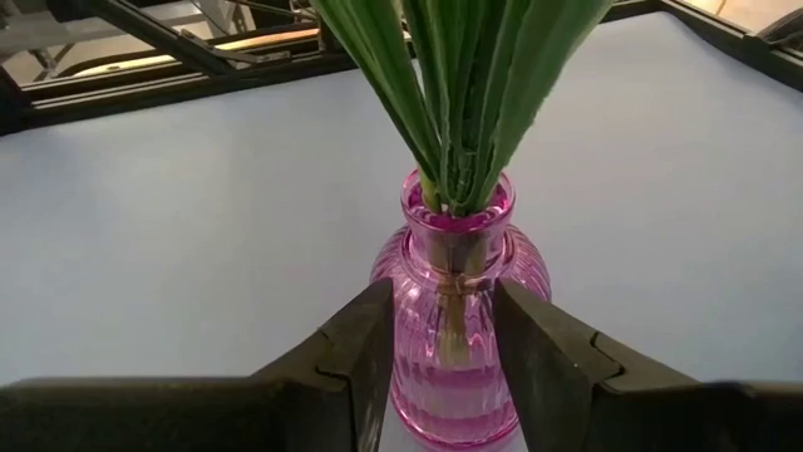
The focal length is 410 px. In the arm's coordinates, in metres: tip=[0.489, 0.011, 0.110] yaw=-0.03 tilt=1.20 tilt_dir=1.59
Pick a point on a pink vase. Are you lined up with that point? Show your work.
Pink vase: at (454, 319)
Going straight down, the gripper lands at: (445, 296)
Error right in the image: about 0.001 m
Error up in the image: about -0.001 m
Image right, in the arm's axes = (cos(yaw), sin(yaw)) = (cos(-0.03), sin(-0.03)) = (1.000, -0.030)
Image up, in the arm's axes = (-sin(yaw), cos(yaw)) = (0.030, 1.000)
Move = error right * image right + error up * image up = 0.001 * (1.000, -0.030) + (-0.001) * (0.030, 1.000) = (0.001, -0.001) m
Target = tip + move = (0.489, 0.011) + (0.001, -0.001) = (0.490, 0.010) m
Length of the move = sqrt(0.001^2 + (-0.001)^2) = 0.001 m
Lined up (within 0.02 m)? 0.001 < 0.02, so yes
